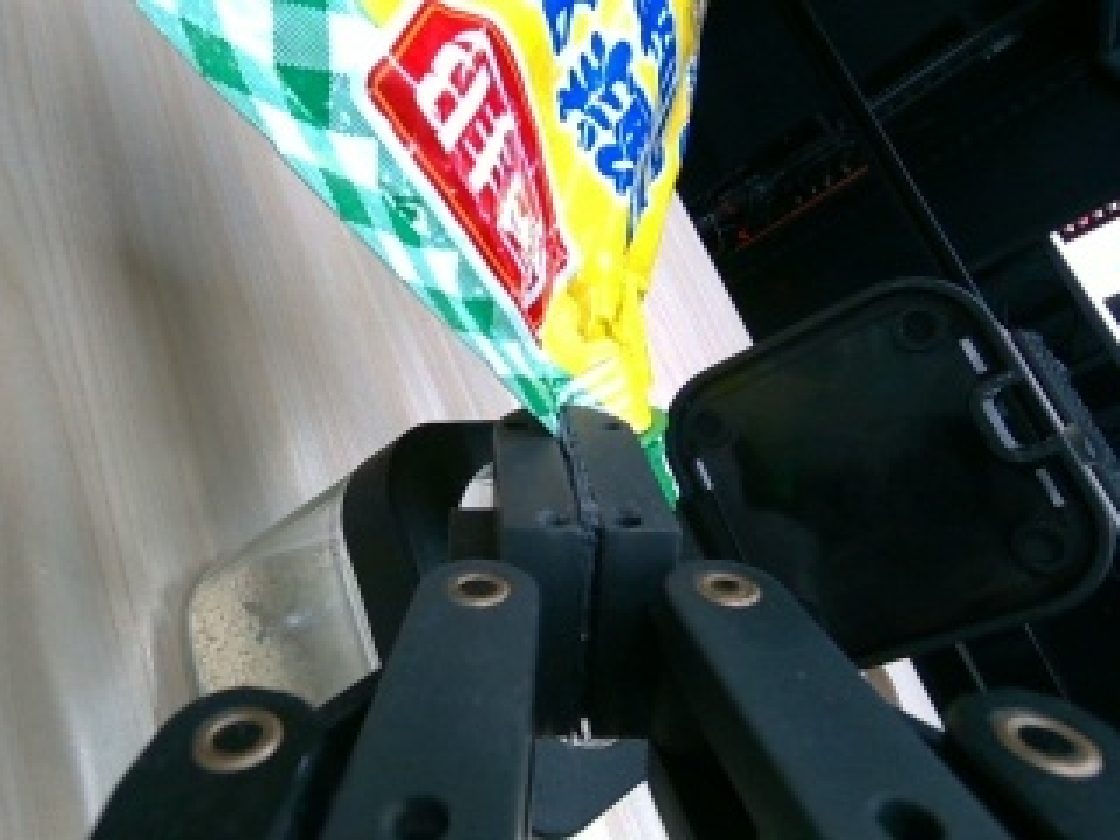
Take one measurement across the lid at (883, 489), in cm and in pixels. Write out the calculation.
Physical span ≈ 7.2 cm
Endpoints: (802, 327), (957, 637)
Span in pixels = √((957 - 802)² + (637 - 327)²) = 347 px
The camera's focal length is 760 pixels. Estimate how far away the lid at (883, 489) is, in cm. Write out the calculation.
Depth = focal length × physical span / span in pixels = 760 × 7.2 / 347 = 15.8 cm
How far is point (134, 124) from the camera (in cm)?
23.7
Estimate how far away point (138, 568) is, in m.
0.176
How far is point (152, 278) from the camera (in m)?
0.216
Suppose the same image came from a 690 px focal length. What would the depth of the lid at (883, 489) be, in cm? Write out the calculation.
Depth = focal length × physical span / span in pixels = 690 × 7.2 / 347 = 14.3 cm
